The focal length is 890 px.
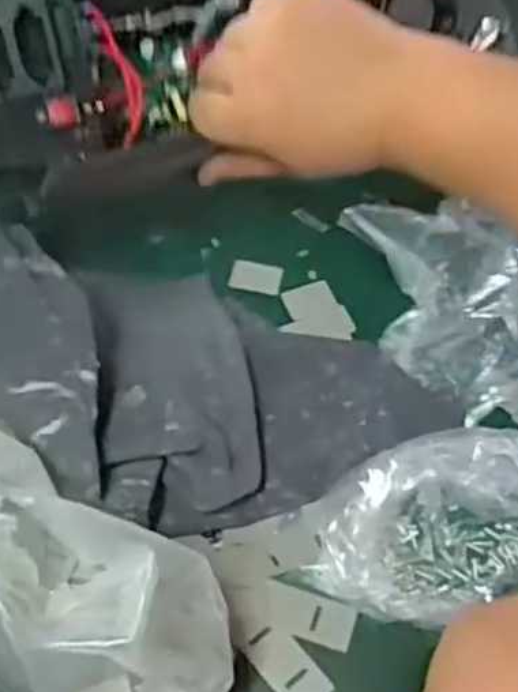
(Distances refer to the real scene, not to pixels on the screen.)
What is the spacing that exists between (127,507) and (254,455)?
86mm

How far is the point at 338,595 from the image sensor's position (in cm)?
47.6

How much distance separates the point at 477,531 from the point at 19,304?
0.947 feet

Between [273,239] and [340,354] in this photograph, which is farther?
[273,239]

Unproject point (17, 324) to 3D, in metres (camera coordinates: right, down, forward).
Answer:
(-0.127, -0.011, 0.473)

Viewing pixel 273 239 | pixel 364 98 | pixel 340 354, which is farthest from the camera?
pixel 273 239

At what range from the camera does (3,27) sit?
44.0 cm

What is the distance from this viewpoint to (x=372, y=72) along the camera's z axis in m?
0.440

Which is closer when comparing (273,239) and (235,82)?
(235,82)

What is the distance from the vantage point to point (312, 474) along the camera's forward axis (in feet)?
1.687

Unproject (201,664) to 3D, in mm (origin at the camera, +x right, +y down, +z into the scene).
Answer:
(-27, 147, 400)

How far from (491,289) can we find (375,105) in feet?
0.408

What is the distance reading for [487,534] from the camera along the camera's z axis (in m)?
0.510

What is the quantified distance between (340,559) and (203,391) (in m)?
0.121

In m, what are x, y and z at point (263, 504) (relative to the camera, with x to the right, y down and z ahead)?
(0.003, 0.091, 0.504)

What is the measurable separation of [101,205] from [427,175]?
0.249 metres

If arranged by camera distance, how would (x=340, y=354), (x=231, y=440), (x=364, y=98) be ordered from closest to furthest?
(x=364, y=98)
(x=231, y=440)
(x=340, y=354)

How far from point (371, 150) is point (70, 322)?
0.183 metres

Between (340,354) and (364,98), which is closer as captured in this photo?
(364,98)

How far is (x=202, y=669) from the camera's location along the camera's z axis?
0.401 meters

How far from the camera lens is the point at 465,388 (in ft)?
1.848

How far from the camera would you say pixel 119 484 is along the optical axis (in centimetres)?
46.7

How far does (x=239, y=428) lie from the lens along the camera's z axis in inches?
19.87
